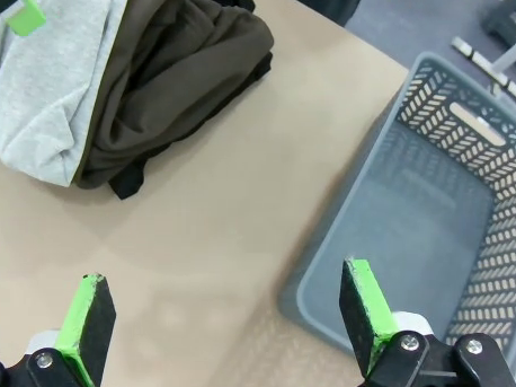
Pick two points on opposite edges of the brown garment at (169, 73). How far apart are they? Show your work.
Actual size ≈ 19.9 cm
Edges: (107, 181), (211, 1)
Apparent size = √((211 - 107)² + (181 - 1)²) = 208 px
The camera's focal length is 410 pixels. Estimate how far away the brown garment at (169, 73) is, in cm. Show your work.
Depth = focal length · actual size / apparent size = 410 · 19.9 / 208 = 39.2 cm
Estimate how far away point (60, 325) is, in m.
0.374
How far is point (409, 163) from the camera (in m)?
0.486
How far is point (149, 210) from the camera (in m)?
0.428
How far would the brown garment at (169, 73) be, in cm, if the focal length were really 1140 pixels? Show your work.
Depth = focal length · actual size / apparent size = 1140 · 19.9 / 208 = 109.1 cm
